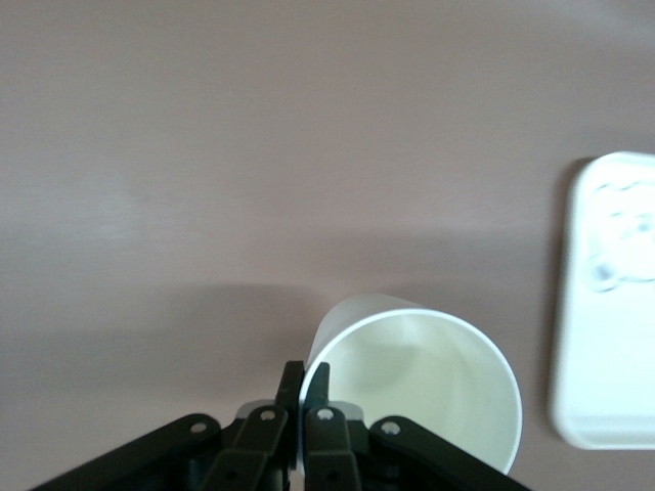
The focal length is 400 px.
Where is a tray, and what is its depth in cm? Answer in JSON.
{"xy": [603, 307], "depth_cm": 30.0}
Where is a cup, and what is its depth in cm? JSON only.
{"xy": [419, 384], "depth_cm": 20.5}
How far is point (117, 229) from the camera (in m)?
0.25
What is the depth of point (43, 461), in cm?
25.0
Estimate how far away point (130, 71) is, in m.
0.25
